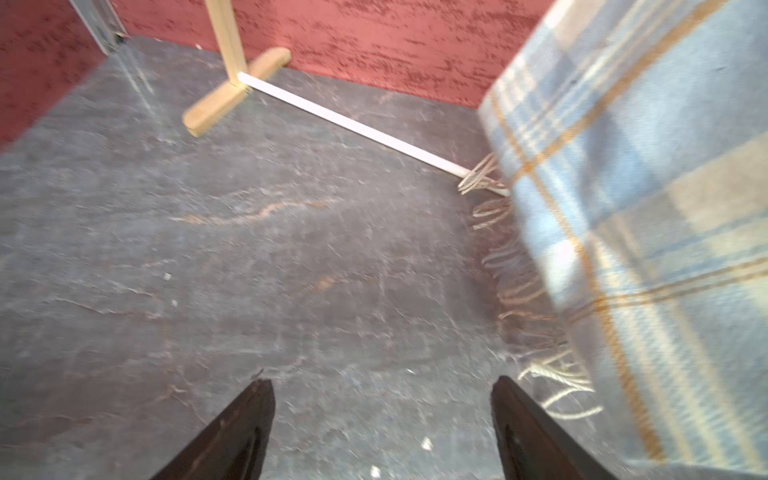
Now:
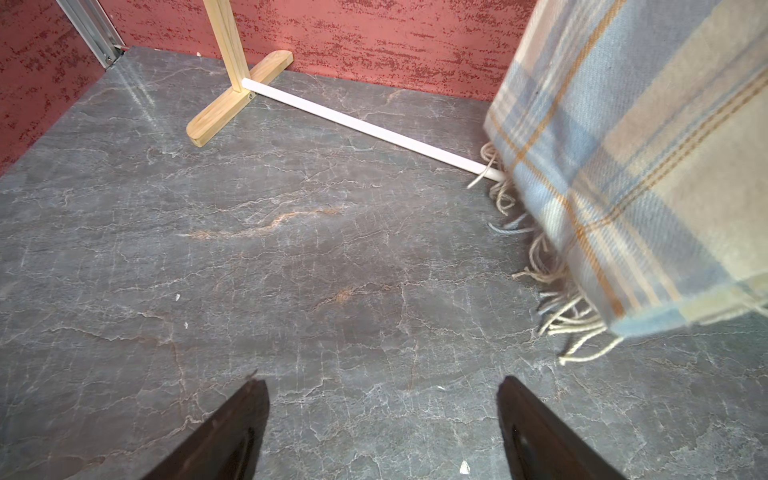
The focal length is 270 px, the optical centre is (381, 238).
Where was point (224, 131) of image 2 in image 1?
[220, 122]
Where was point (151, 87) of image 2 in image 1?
[150, 76]
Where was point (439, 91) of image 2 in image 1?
[430, 95]
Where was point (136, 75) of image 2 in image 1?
[136, 64]
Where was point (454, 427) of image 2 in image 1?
[420, 407]
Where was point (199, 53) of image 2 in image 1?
[199, 45]
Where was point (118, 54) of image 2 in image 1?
[119, 42]
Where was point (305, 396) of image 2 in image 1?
[283, 372]
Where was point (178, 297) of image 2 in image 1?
[168, 276]
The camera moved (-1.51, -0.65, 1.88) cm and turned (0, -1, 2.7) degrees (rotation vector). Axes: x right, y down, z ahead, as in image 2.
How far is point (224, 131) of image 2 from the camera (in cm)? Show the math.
Match in image 1: (220, 122)
Lens distortion: small
Without the rotation = (220, 122) rotated by (0, 1, -2.7) degrees = (221, 131)
Disparity in x = 221 - 224 = -3 px, too small to triangulate
Estimated depth ≈ 36.3 cm
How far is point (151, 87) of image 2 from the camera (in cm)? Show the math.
Match in image 1: (150, 76)
Lens distortion: small, but non-square pixels can throw off triangulation
Estimated depth ≈ 38.9 cm
